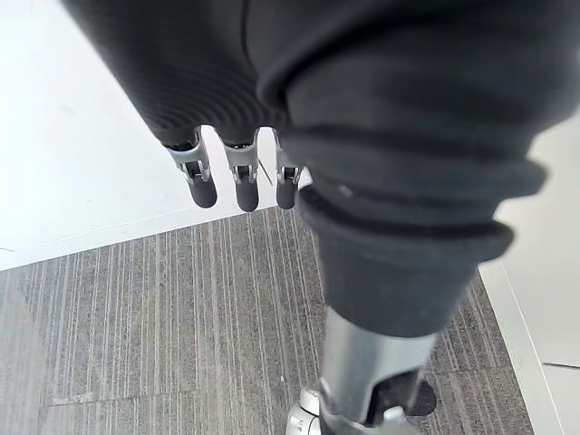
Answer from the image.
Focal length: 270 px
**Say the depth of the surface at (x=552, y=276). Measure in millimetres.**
310

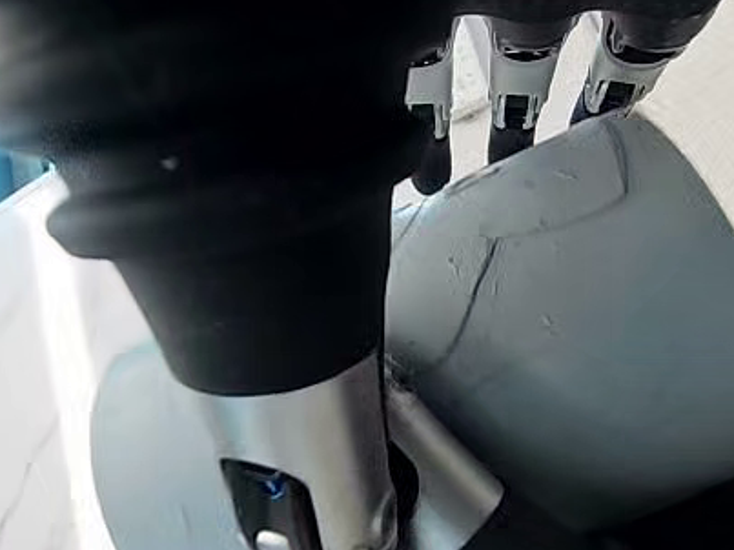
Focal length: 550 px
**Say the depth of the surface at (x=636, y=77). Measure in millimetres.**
123

